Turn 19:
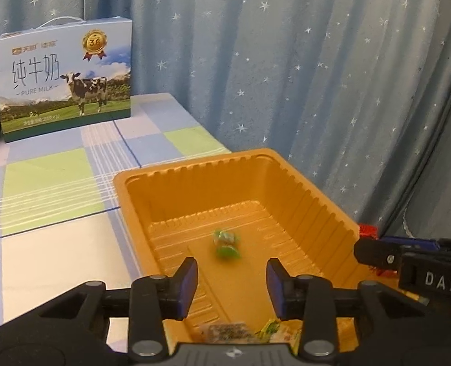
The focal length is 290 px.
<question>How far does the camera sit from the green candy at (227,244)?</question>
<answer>roughly 0.322m</answer>
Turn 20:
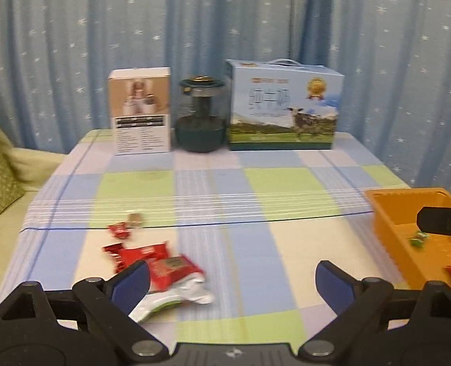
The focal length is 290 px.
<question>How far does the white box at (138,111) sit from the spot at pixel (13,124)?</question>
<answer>roughly 0.971m</answer>
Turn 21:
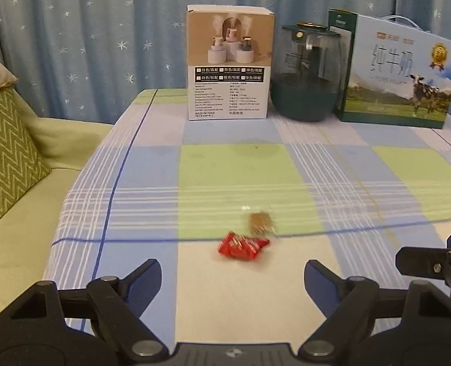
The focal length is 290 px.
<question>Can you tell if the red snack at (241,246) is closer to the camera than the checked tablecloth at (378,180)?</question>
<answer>yes</answer>
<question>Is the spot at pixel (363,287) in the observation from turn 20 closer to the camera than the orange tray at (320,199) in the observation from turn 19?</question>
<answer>yes</answer>
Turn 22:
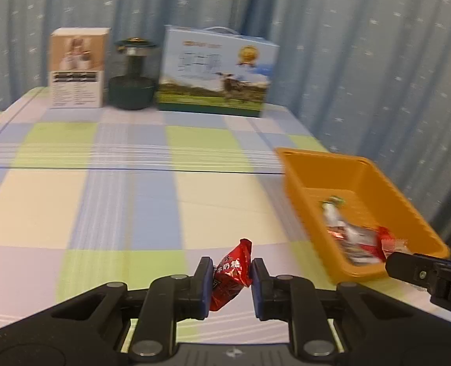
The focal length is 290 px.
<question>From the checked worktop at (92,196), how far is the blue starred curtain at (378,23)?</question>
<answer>roughly 0.940m</answer>
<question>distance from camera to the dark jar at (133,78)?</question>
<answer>roughly 0.650m</answer>
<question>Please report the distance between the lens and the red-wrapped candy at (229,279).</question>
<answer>roughly 0.139m</answer>
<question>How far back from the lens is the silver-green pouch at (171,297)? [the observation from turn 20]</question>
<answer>roughly 0.315m</answer>
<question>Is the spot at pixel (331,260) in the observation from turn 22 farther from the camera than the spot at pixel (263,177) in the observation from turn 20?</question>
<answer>no</answer>
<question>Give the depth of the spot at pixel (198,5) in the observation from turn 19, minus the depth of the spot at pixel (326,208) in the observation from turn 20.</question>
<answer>0.128m</answer>
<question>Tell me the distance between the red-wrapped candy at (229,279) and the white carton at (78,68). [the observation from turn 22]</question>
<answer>roughly 0.638m</answer>
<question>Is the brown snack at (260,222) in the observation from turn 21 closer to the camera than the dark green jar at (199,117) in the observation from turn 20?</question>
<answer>yes</answer>
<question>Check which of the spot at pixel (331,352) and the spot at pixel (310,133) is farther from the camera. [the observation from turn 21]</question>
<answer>the spot at pixel (310,133)</answer>
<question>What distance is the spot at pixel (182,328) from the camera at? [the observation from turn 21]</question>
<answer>roughly 0.201m</answer>
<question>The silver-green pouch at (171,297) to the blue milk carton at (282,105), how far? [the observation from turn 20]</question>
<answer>roughly 0.506m</answer>
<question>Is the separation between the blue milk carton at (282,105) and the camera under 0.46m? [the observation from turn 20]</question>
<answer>no</answer>
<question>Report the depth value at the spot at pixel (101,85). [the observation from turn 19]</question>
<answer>roughly 0.508m</answer>
